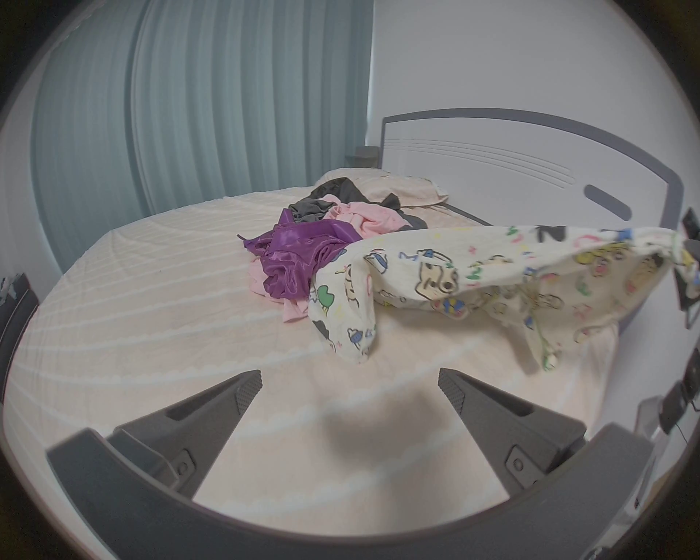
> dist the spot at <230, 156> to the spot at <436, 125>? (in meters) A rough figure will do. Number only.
1.28
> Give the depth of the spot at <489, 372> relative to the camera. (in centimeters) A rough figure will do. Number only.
20
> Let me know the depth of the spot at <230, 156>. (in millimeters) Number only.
1029
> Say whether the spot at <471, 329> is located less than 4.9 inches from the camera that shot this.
no
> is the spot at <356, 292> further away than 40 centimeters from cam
no
